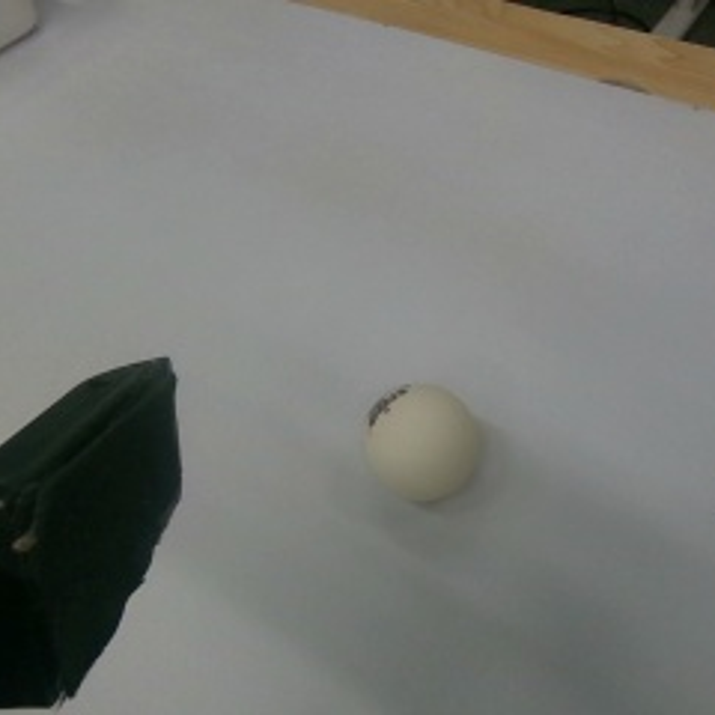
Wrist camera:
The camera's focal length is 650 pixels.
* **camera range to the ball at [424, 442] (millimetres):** 208
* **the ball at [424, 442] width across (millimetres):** 39
